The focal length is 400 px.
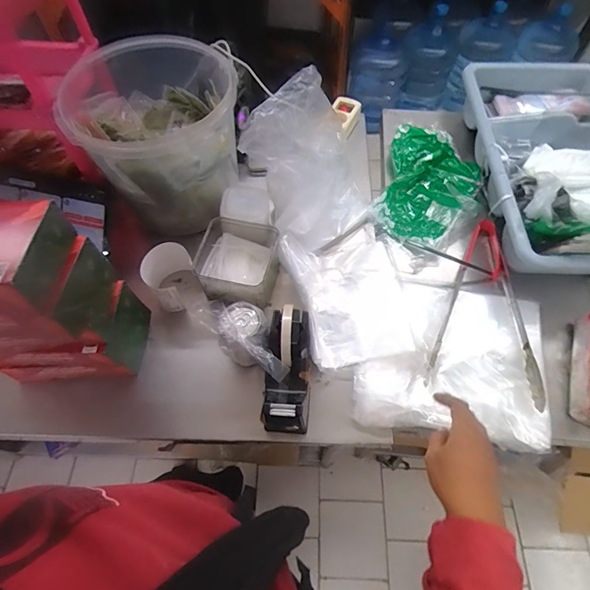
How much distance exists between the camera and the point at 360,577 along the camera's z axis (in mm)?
1216

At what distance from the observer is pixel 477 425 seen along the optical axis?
426 millimetres

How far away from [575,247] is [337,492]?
3.488 ft

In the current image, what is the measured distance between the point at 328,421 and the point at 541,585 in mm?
1174

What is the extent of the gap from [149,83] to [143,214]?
0.278m

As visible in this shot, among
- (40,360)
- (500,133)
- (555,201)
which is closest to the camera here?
(40,360)

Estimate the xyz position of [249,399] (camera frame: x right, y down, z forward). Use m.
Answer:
(-0.067, 0.154, 0.586)

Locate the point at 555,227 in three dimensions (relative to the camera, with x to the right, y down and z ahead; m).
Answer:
(0.395, -0.102, 0.602)

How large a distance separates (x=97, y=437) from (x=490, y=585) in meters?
0.513

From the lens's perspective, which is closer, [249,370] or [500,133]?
[249,370]

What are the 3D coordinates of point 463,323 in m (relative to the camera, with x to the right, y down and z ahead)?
(0.273, 0.047, 0.643)

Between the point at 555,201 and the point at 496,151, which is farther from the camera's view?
the point at 496,151

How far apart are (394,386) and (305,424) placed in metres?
0.145

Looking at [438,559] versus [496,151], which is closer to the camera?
[438,559]

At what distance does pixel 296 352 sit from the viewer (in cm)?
53.7

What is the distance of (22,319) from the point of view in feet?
1.364

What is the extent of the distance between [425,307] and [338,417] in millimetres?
237

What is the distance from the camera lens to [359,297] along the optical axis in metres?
0.653

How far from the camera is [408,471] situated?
133.7 cm

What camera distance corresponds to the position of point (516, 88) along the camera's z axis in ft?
2.807

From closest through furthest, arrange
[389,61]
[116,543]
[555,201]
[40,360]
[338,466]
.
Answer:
1. [116,543]
2. [40,360]
3. [555,201]
4. [338,466]
5. [389,61]

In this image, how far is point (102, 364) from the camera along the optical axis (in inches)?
21.77

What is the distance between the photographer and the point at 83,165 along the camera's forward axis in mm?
814
